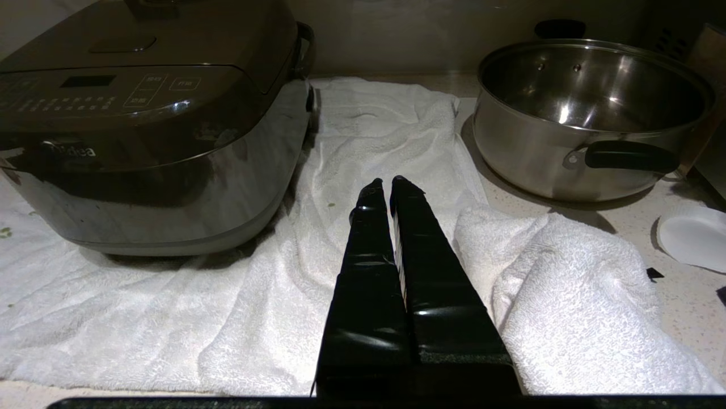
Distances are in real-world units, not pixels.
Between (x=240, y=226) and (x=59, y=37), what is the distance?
0.26 meters

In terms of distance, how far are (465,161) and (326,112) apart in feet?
0.76

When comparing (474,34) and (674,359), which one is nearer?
(674,359)

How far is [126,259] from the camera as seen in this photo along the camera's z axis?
1.311ft

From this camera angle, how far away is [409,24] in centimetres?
61.1

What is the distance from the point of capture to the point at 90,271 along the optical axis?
39.3cm

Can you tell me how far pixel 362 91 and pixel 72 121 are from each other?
433mm

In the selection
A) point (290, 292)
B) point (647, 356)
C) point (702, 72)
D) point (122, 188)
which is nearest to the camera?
point (647, 356)

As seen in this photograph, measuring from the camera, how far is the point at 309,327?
33.4 cm

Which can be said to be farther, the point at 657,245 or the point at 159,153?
the point at 657,245

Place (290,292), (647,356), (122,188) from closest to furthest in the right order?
(647,356)
(122,188)
(290,292)

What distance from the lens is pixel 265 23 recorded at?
367mm

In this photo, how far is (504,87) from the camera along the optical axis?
53.0 cm

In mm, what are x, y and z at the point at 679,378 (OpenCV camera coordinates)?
(206, 111, 232)

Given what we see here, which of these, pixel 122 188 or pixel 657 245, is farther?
pixel 657 245

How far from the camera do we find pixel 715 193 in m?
0.45

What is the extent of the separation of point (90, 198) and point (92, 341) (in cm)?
13.8

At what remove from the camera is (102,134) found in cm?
26.5

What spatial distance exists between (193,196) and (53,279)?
9.02 inches

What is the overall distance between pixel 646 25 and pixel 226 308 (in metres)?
0.73

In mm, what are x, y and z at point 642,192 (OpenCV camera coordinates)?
(366, -19, 467)

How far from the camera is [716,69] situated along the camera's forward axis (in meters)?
0.43

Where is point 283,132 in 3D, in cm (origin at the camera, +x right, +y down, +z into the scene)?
(-8.2, -7.9, 38.3)
